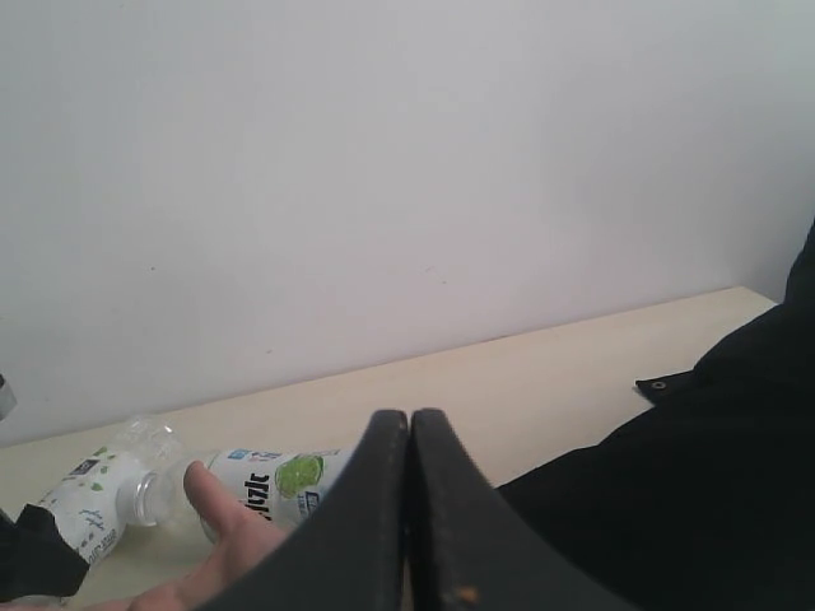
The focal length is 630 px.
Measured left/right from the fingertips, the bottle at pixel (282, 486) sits 81 millimeters left.
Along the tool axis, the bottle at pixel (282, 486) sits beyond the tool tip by 243 millimeters.
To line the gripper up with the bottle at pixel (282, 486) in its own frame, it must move 200 millimeters down.
